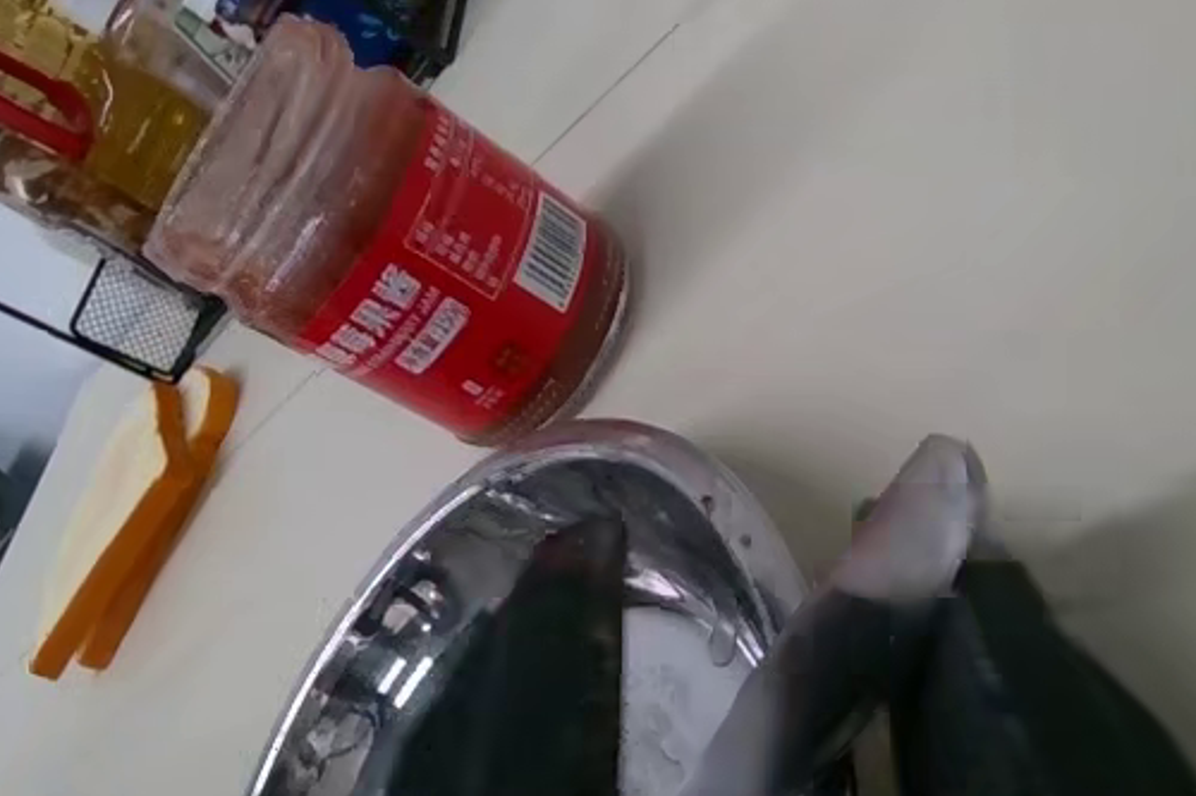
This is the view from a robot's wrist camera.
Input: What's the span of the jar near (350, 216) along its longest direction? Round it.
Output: 3 inches
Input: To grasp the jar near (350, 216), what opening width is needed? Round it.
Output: 2 inches
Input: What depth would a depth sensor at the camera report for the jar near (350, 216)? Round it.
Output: 7 inches
